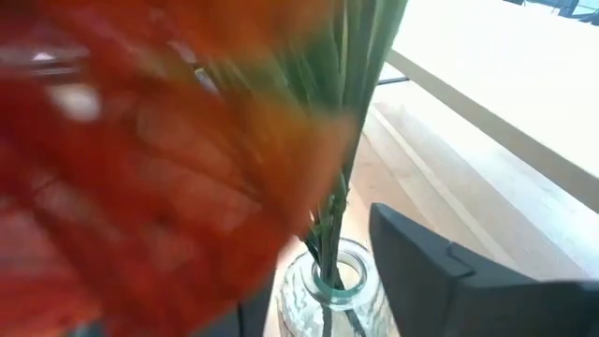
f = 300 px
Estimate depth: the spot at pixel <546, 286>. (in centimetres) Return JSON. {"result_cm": 4.1}
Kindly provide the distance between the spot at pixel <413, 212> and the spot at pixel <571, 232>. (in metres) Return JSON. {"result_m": 0.139}
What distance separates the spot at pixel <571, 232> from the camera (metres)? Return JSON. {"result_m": 0.272}
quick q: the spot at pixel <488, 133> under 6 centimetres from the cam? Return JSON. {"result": false}
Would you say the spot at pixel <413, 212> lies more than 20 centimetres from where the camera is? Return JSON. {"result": true}
